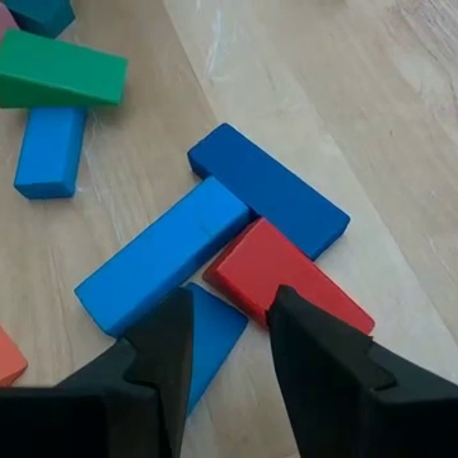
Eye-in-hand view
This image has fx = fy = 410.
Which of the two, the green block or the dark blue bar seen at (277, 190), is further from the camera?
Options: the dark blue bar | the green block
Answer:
the green block
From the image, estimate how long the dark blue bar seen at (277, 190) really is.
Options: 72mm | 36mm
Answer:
72mm
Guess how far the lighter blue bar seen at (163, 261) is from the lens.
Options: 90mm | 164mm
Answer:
164mm
